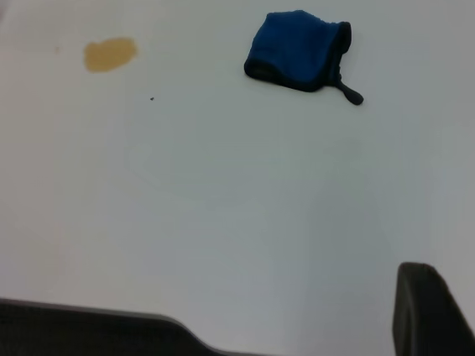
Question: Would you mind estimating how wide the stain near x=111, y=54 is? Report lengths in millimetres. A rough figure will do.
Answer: approximately 64mm

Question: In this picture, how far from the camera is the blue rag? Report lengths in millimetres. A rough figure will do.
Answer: approximately 625mm

